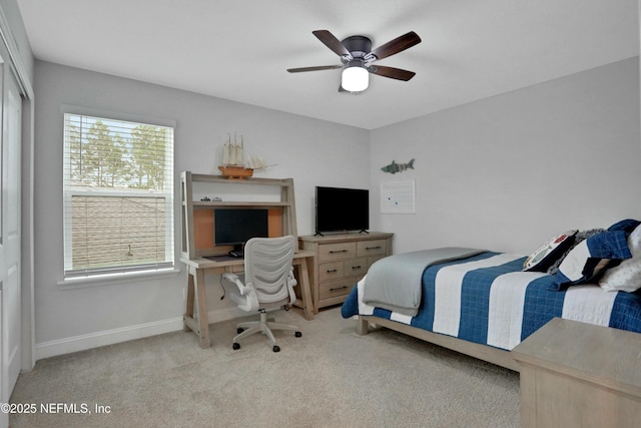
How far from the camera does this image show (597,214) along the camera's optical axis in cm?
305

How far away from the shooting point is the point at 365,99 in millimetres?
3836

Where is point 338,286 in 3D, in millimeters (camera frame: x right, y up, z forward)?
(208, -857, 4152)

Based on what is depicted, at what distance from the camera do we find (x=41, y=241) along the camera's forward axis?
2811 mm

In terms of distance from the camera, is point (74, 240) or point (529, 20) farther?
point (74, 240)

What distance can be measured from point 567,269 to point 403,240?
8.35 ft

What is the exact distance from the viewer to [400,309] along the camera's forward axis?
2832mm

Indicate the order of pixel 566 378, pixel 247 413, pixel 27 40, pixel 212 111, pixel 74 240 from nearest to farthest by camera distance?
pixel 566 378
pixel 247 413
pixel 27 40
pixel 74 240
pixel 212 111

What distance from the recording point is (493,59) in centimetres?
285

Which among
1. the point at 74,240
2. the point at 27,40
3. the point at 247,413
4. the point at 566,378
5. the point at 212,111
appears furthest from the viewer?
the point at 212,111

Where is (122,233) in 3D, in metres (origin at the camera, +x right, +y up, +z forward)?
(-1.80, -0.17, 3.18)

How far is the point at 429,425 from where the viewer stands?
1.88 meters

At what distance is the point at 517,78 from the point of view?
3.26 metres

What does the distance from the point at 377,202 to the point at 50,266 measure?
12.4 ft

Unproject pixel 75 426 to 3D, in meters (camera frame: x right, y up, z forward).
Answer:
(-1.33, -1.16, 1.90)

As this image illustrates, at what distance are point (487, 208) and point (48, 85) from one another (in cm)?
428

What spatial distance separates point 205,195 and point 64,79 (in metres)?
1.51

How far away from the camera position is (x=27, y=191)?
2.57m

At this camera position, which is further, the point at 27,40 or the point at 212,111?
the point at 212,111

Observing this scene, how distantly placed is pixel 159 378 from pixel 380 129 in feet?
13.1

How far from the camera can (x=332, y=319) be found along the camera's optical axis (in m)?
3.71

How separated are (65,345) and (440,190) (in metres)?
4.06

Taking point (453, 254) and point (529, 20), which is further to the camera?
point (453, 254)
